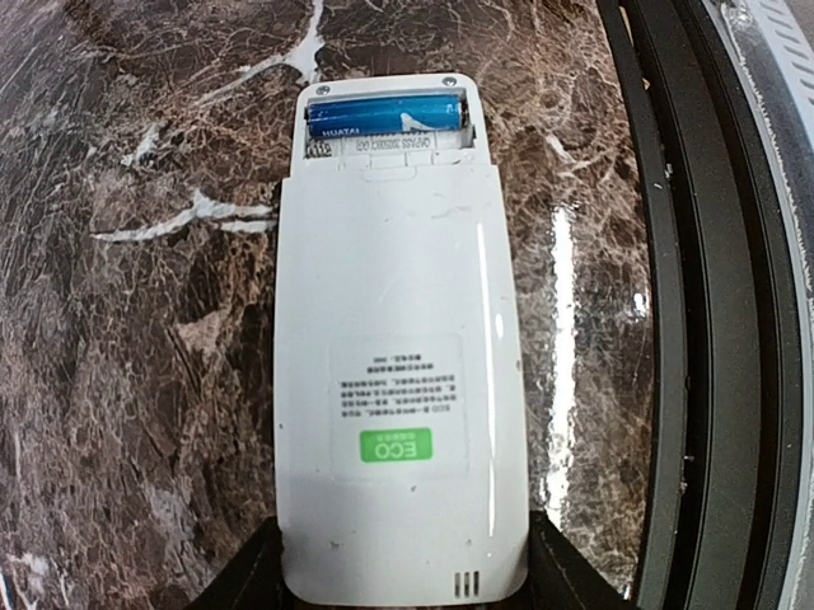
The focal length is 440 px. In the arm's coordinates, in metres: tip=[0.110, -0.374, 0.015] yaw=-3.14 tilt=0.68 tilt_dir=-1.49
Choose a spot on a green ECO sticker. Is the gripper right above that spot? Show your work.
Green ECO sticker: pixel (411, 444)
Spot straight below the gripper: (406, 537)
Offset right in the picture ≈ 0.002 m
Offset up in the picture ≈ 0.023 m
Picture right, in the arm's axes = (cos(yaw), sin(yaw)) = (cos(-3.14), sin(-3.14)) = (-1.000, -0.002)
Picture up, in the arm's axes = (-sin(yaw), cos(yaw)) = (0.002, -1.000)
Move = offset right · picture right + offset up · picture up = 0.002 · (-1.000, -0.002) + 0.023 · (0.002, -1.000) = (-0.002, -0.023) m
Target = tip + move = (0.110, -0.374) + (-0.002, -0.023) = (0.108, -0.397) m
Distance to move = √((-0.002)² + (-0.023)²) = 0.023 m
Lined up (within 0.02 m)? 0.023 ≥ 0.02, so no
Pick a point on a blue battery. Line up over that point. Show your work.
Blue battery: pixel (405, 113)
Spot straight below the gripper: (406, 537)
Offset right in the picture ≈ 0.002 m
Offset up in the picture ≈ 0.107 m
Picture right, in the arm's axes = (cos(yaw), sin(yaw)) = (cos(-3.14), sin(-3.14)) = (-1.000, -0.002)
Picture up, in the arm's axes = (-sin(yaw), cos(yaw)) = (0.002, -1.000)
Move = offset right · picture right + offset up · picture up = 0.002 · (-1.000, -0.002) + 0.107 · (0.002, -1.000) = (-0.002, -0.107) m
Target = tip + move = (0.110, -0.374) + (-0.002, -0.107) = (0.108, -0.481) m
Distance to move = √((-0.002)² + (-0.107)²) = 0.107 m
Lined up before the move (within 0.02 m)? 0.107 ≥ 0.02, so no
